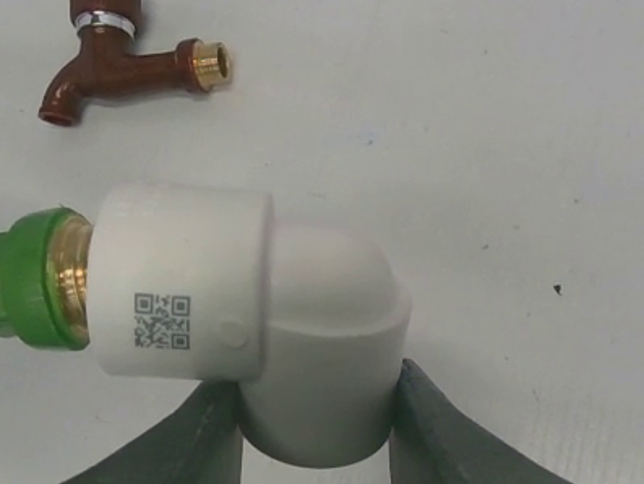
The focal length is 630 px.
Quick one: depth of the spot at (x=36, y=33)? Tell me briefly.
Estimated at 39.3cm.
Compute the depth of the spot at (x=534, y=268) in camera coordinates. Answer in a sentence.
I'd say 27.8cm.
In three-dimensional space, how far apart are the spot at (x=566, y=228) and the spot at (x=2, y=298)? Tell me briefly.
Straight line: 23.5cm.
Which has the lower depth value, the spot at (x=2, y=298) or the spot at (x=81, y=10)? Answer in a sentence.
The spot at (x=2, y=298) is in front.
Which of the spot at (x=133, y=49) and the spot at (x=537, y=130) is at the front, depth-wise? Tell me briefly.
Should be the spot at (x=537, y=130).
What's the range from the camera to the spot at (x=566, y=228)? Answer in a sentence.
I'd estimate 28.1cm.
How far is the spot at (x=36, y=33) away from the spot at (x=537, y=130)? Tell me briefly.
Around 29.8cm, point to point.
